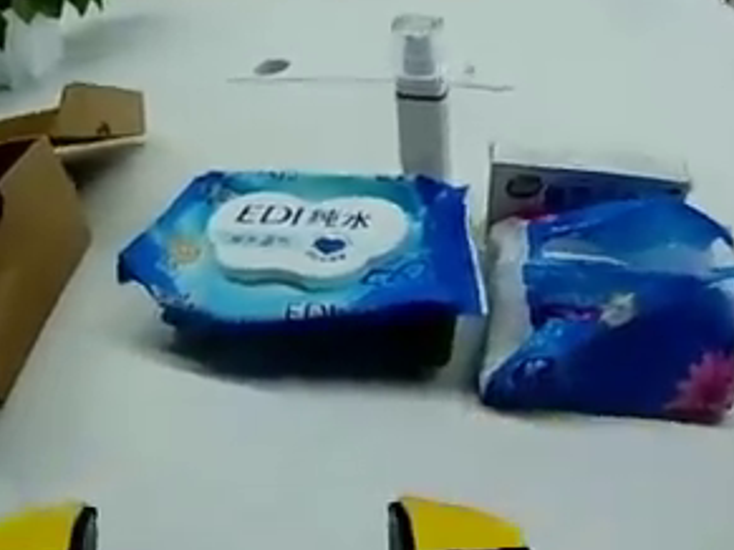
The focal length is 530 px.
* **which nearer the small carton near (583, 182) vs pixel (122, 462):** pixel (122, 462)
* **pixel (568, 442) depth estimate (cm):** 22.6
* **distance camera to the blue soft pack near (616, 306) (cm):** 21.3
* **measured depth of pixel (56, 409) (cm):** 24.7
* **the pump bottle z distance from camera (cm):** 28.8
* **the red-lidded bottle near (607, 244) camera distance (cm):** no red-lidded bottle in this image
